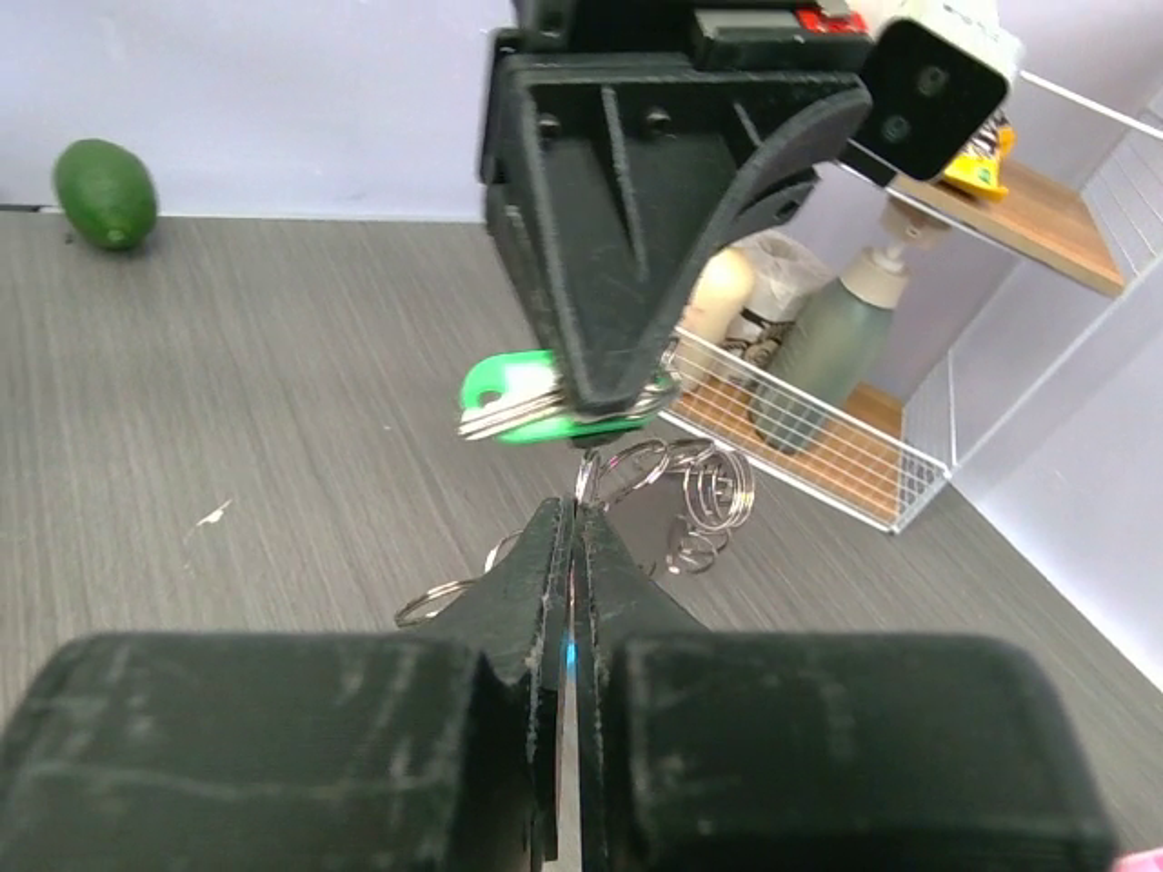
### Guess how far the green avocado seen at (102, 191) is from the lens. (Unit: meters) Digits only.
0.492

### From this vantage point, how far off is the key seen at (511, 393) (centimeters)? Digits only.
15.7

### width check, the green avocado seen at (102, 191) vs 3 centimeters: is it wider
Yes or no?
Yes.

